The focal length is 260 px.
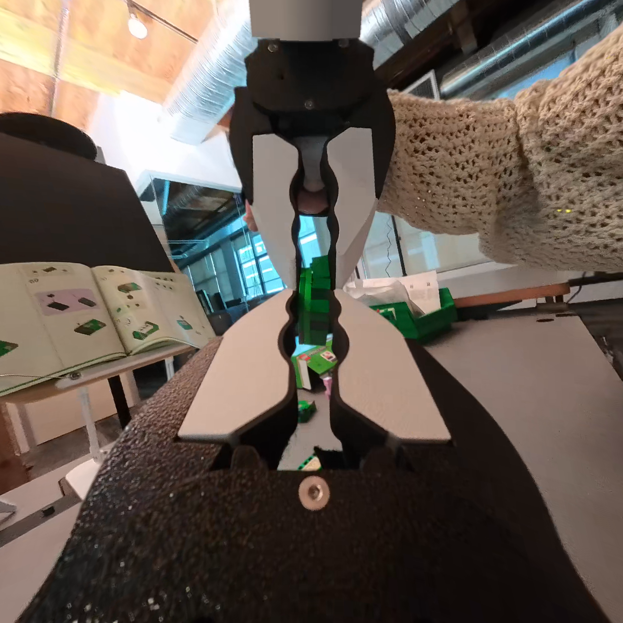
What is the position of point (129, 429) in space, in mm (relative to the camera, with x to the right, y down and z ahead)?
(-45, 29, 64)

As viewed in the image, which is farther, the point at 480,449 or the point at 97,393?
the point at 97,393

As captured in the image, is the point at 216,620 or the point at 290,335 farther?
the point at 290,335

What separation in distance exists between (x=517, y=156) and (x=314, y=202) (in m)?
0.172

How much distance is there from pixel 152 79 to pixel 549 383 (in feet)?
12.875

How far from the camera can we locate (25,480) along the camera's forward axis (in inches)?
66.97

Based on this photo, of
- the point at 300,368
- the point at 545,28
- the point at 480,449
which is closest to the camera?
the point at 480,449

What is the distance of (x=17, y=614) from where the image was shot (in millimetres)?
216

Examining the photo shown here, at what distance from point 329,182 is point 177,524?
15.6 centimetres

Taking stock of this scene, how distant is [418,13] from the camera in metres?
1.923

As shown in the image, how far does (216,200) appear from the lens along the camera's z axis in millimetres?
4909

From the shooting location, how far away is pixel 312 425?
415 millimetres

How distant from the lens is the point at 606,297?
2982mm

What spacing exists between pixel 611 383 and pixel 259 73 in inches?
20.36

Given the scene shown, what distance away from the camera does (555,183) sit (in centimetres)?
20.8

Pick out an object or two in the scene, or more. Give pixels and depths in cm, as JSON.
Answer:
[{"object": "green bin", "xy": [424, 317], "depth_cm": 69.4}, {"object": "open instruction booklet", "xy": [84, 313], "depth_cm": 40.1}, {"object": "knit sleeve", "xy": [505, 185], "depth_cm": 22.7}, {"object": "green box", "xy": [317, 364], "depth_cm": 56.4}]

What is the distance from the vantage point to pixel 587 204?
203mm

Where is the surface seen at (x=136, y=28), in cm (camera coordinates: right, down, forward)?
(-136.7, -221.8, 204.5)
